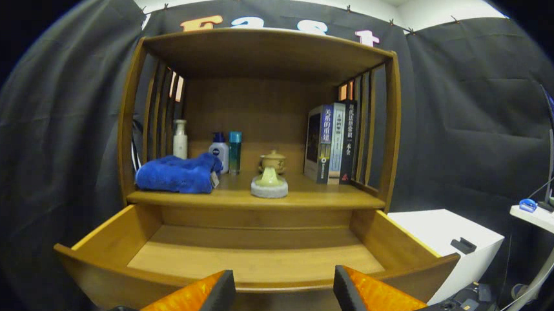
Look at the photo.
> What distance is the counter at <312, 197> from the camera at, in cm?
43.1 centimeters
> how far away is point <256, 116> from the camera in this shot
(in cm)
72.2 centimeters
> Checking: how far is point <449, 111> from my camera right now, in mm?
967 millimeters
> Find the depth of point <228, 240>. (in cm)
42.8 centimeters
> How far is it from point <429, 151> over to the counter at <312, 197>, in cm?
108.9 centimeters
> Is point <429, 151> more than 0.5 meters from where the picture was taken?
Yes
